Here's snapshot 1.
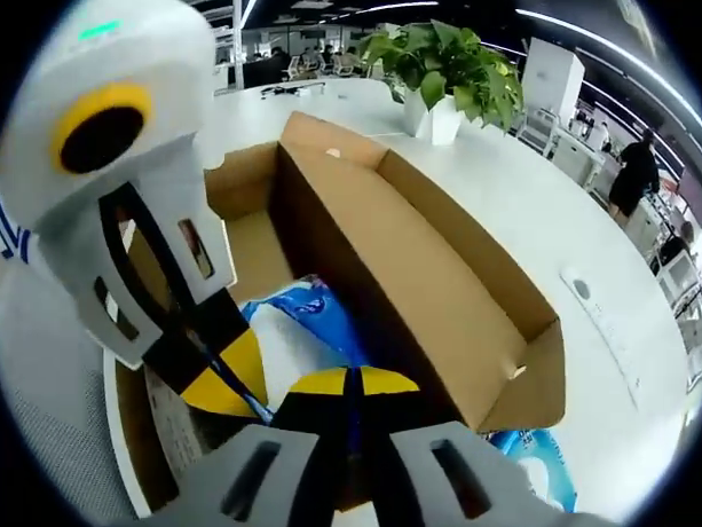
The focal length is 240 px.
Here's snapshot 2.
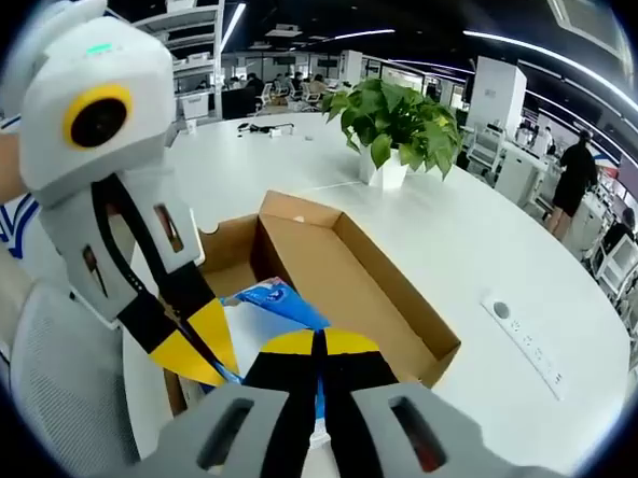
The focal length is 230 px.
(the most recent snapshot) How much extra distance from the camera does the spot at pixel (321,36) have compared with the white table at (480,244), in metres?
3.853

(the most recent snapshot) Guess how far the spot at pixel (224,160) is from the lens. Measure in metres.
0.724

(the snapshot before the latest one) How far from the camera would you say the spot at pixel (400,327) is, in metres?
0.110

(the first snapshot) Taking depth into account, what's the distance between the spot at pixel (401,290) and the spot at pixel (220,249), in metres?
0.091

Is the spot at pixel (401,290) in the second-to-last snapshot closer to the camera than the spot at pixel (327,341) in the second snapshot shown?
no

